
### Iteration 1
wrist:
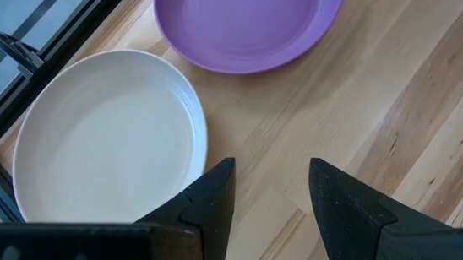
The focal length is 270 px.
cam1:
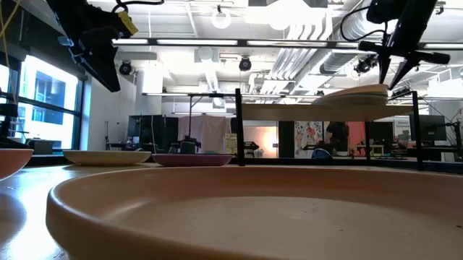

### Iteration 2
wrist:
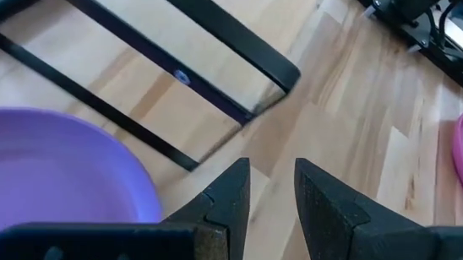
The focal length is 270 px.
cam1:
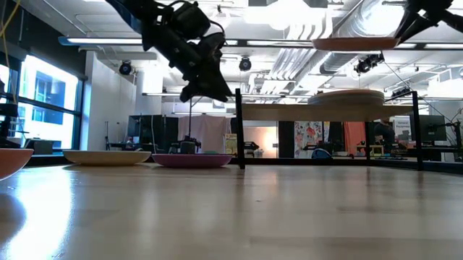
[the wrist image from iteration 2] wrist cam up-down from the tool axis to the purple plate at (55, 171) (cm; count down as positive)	5.1
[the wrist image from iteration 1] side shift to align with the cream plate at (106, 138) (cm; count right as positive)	-16.5
